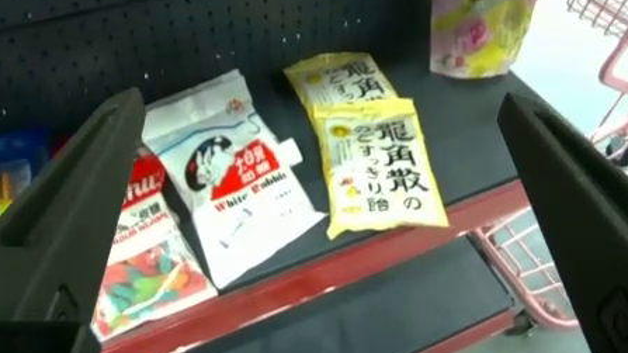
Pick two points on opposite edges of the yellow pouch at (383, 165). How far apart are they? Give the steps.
Real span ~ 12.4 cm
Opposite edges: (323, 173), (427, 160)
Span in the image = sqrt((427 - 323)**2 + (173 - 160)**2) = 105 px
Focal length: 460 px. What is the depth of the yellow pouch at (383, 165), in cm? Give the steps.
Depth = focal length * real span / span in the image = 460 * 12.4 / 105 = 54.3 cm
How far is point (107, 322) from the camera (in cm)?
42.6
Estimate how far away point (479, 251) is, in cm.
89.4
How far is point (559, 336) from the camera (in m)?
0.92
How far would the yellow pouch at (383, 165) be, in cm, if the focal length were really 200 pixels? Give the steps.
Depth = focal length * real span / span in the image = 200 * 12.4 / 105 = 23.6 cm
